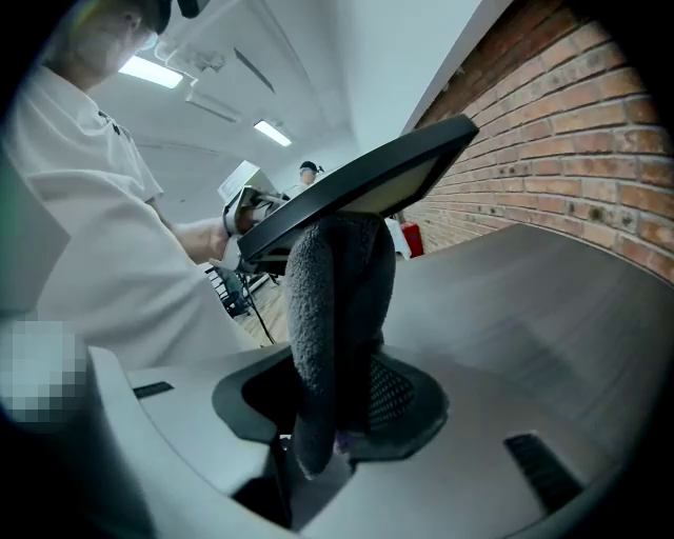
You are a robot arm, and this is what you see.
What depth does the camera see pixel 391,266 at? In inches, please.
It's roughly 3.5 inches from the lens.
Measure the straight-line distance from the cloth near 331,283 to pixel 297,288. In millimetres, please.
I'd say 16 millimetres.
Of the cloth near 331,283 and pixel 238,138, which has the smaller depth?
The cloth near 331,283 is closest.
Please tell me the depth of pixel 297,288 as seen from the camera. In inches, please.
Maybe 2.8 inches.
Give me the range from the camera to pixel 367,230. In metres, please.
Close to 0.082 metres.
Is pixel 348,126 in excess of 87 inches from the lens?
yes
